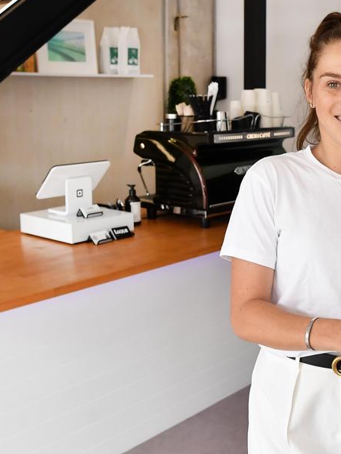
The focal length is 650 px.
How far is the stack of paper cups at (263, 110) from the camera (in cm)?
379.9
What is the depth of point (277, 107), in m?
3.863
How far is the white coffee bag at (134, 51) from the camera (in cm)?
524.2
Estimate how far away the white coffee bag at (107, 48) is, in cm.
513.7
